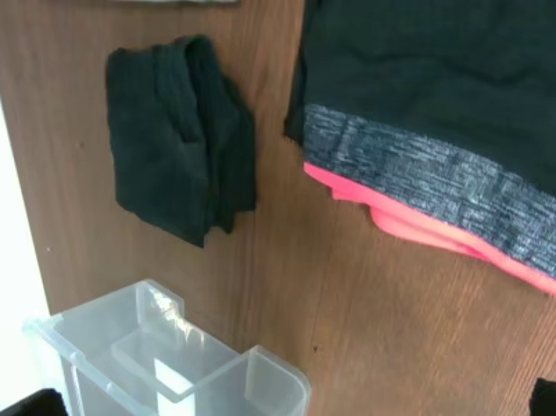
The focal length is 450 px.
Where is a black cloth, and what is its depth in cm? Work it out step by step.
Position in the image: (179, 117)
Endpoints: (173, 43), (192, 243)
Size in the image = √((192 − 173)² + (243 − 43)²) = 201 px
Actual size ≈ 16.5 cm
Depth = focal length × actual size ÷ size in the image = 450 × 16.5 ÷ 201 = 36.9 cm
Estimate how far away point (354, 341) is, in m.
0.373
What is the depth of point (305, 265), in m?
0.373
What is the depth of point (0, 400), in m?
0.742
